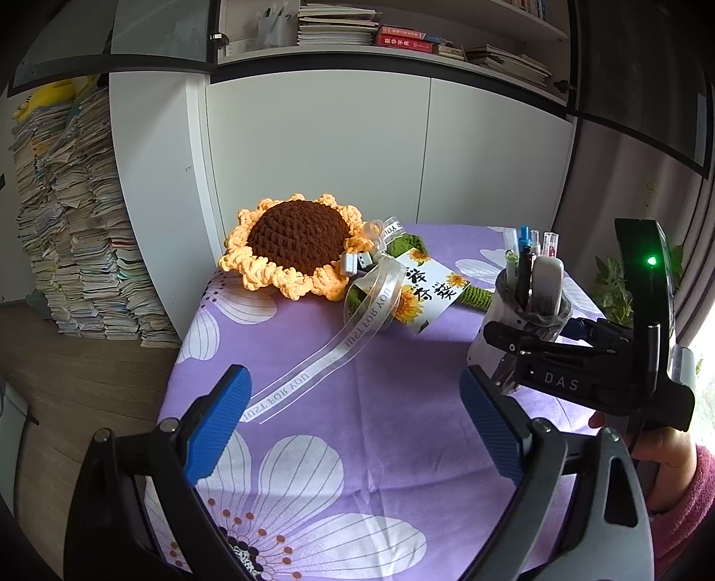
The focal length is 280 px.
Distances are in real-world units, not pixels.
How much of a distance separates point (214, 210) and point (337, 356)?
0.56 meters

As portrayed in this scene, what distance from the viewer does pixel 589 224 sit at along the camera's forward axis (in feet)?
2.13

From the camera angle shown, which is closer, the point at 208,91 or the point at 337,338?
the point at 337,338

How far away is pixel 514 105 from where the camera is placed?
1.718 ft

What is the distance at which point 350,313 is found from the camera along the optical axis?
27.6 cm

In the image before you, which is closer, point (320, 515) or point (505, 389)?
point (320, 515)

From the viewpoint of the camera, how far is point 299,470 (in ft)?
0.54

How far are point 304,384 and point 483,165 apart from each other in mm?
702

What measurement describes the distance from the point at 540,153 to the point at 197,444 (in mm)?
937

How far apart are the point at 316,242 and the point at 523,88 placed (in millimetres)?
747

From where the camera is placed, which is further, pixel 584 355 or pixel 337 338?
pixel 337 338

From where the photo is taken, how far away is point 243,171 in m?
0.57

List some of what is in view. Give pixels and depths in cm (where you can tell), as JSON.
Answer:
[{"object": "crochet sunflower", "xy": [294, 243], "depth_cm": 29.8}, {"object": "clear ribbon", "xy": [322, 352]}, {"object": "pen holder", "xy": [533, 318], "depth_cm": 16.4}, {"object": "printed card", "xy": [425, 291], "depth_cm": 29.4}]

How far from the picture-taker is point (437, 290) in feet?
0.97

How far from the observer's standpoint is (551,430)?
62 mm

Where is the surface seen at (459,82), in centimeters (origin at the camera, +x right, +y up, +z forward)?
(24.8, 51.5, 49.6)

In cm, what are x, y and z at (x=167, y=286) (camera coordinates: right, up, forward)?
(-54.7, 1.7, 64.9)

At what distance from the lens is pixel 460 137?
22.92 inches
